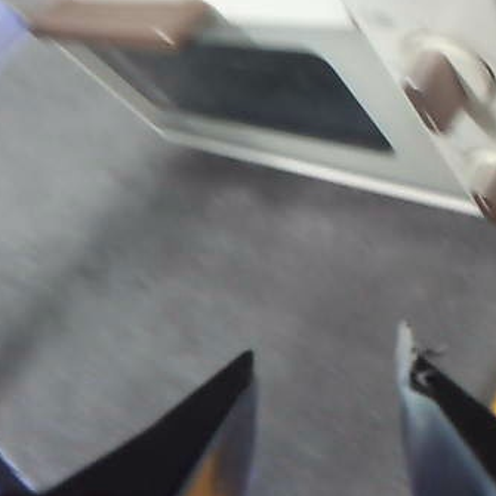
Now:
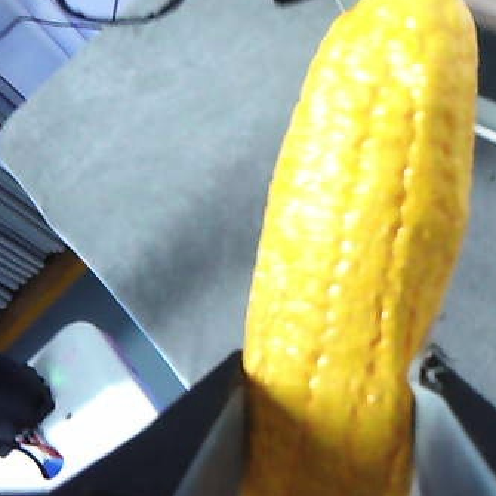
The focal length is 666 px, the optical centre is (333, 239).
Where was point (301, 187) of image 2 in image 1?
out of view
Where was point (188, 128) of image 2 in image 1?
[8, 216]
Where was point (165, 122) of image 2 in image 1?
out of view
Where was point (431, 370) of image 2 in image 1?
on the gripper
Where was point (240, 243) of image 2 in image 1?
[57, 316]
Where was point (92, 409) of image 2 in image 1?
out of view
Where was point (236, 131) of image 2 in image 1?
[50, 208]
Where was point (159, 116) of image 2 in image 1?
out of view
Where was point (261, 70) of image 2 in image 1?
[70, 145]
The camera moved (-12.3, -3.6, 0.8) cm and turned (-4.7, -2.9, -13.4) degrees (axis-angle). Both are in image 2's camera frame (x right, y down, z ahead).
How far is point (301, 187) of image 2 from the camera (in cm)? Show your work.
Match in image 1: out of view, so can't triangulate
Depth: about 11.4 cm
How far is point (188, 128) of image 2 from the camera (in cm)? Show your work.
Match in image 1: (8, 216)
Lens distortion: small
Without the rotation = (8, 216) rotated by (4.7, 2.9, 13.4) degrees = (65, 92)
Parallax in x = 65 - 188 = -123 px
Pixels from centre = 65 - 333 = -268 px
Depth = (focal length * move right - pixels from centre * move ahead) / parallax = (666 * (-12.3) - (-268) * 0.8) / (-123) = (-8191.8 - (-214.4)) / (-123) = -7977.4 / (-123) = 64.9 cm
